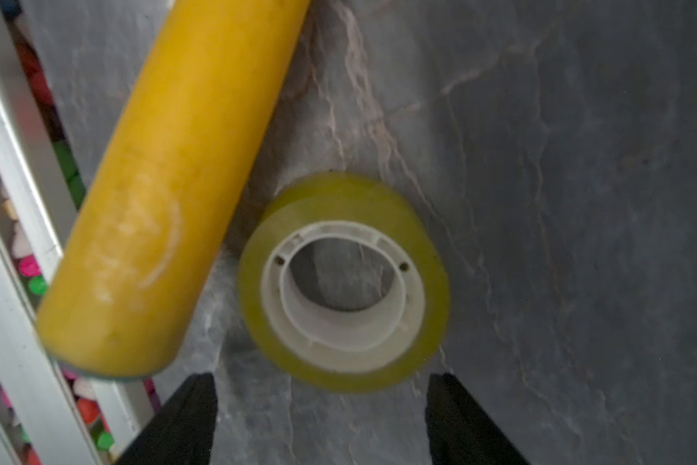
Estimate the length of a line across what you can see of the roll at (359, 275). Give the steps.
Actual span ≈ 4.4 cm
Edge pixels: (251, 335), (428, 237)
Span in pixels = √((428 - 251)² + (335 - 237)²) = 202 px
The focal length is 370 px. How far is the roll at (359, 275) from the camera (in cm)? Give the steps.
Distance = focal length × actual span / span in pixels = 370 × 4.4 / 202 = 8.1 cm
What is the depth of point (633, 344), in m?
0.099
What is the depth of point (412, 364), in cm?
8.4
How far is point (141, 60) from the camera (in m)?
0.085
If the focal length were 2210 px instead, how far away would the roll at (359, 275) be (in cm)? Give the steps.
Distance = focal length × actual span / span in pixels = 2210 × 4.4 / 202 = 48.1 cm
